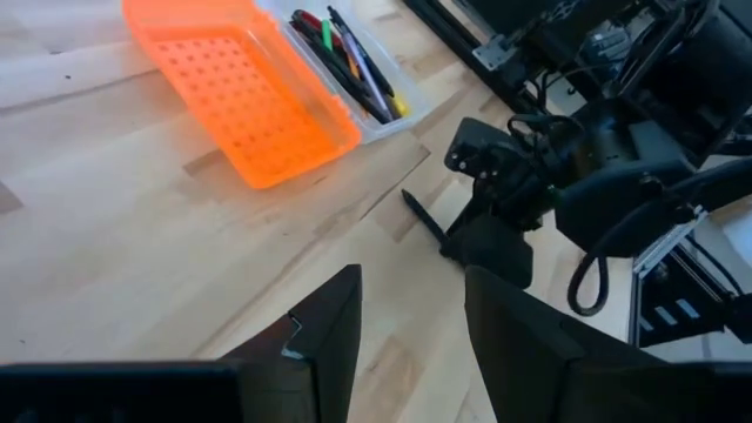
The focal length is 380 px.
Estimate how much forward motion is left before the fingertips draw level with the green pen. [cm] 42.6
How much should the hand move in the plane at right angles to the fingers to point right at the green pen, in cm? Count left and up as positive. [7.9, 11.9]
